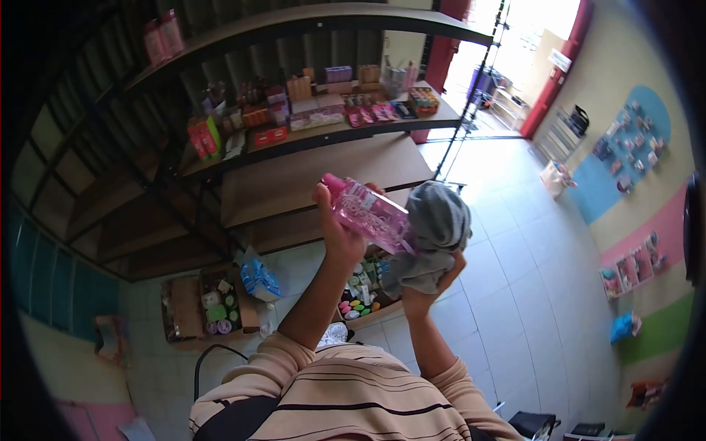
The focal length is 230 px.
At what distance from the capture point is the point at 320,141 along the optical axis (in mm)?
1531

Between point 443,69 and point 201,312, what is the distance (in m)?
2.174

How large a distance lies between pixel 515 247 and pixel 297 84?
1868mm

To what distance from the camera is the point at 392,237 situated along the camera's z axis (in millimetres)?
278

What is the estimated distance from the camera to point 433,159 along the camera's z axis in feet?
6.488

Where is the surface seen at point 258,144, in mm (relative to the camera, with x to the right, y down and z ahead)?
(-334, -293, 702)

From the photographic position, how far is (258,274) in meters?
1.035

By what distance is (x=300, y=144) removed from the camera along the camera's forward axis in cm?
149.5

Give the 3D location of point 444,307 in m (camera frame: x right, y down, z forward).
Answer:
(0.536, 0.472, 1.218)

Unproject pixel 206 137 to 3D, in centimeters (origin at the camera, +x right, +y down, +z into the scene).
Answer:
(-50.1, -30.7, 60.0)

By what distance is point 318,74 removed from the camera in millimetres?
1153

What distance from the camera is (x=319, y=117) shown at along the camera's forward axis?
733 mm

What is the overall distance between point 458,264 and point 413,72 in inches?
37.91

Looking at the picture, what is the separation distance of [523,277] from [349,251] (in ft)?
5.580

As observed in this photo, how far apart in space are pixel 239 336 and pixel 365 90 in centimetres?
130.4

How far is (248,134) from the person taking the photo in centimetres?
73.3

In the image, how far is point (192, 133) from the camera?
0.565m

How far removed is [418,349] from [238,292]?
3.531ft
